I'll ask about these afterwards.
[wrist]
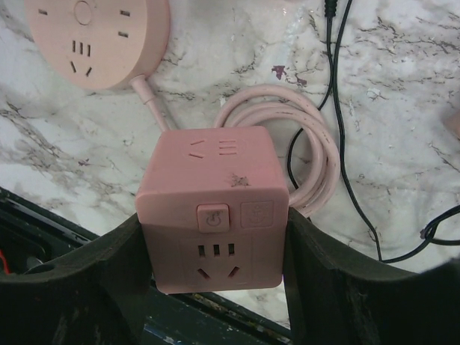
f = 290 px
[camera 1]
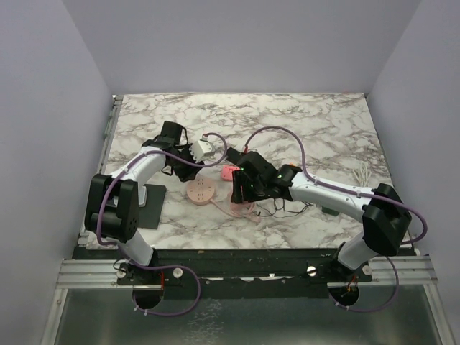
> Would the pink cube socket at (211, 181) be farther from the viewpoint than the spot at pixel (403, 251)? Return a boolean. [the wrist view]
false
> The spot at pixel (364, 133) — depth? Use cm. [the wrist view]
19.3 cm
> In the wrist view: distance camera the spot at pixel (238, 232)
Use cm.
11.7 cm
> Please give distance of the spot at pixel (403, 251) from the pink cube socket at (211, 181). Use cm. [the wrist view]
17.5 cm
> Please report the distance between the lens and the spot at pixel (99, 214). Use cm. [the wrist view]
29.7 cm
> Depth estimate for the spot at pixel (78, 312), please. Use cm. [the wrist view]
6.8 cm
